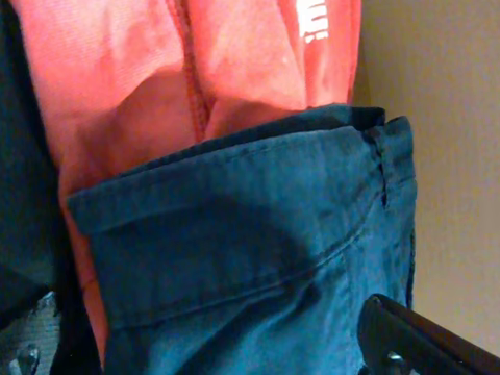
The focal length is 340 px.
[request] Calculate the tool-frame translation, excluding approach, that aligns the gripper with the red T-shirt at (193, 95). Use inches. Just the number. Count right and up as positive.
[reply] (-0.2, 2.1)
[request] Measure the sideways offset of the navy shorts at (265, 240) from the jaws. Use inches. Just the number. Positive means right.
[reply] 0.6
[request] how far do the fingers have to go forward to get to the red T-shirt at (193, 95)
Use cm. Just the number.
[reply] 4.0
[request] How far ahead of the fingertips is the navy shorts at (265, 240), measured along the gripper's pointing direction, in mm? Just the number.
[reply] 10
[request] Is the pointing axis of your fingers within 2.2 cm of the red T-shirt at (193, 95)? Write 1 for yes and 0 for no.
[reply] 0
